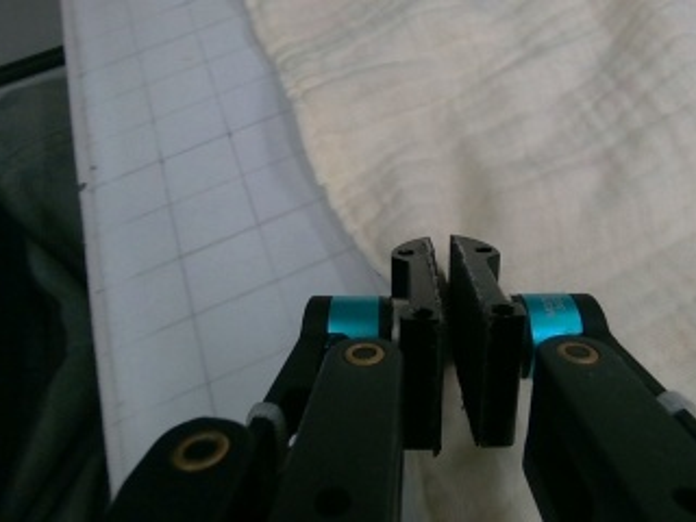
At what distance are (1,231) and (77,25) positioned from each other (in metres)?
0.117

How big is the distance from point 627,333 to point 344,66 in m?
0.123

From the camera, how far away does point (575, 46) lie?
0.149 m

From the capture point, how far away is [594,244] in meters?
0.116

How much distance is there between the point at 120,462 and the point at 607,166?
14.6 centimetres

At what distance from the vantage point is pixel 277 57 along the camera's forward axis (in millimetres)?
173

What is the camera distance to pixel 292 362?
3.08 inches

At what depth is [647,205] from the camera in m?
0.118

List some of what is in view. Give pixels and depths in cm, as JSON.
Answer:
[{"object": "cloth", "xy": [627, 140], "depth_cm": 12.9}]

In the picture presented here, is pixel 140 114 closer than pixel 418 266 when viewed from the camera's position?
No

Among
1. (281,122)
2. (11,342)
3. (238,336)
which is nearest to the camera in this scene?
(238,336)

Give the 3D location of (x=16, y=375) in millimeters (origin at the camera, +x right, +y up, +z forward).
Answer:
(-148, -51, 225)

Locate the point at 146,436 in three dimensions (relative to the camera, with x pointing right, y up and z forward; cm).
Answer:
(-4.8, -4.2, 11.7)

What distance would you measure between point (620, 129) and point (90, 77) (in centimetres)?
18.8

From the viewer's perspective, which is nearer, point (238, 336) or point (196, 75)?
point (238, 336)

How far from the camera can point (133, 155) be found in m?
0.163

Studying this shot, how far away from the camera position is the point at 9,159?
28.3cm

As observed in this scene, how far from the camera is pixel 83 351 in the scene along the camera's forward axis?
0.241 metres
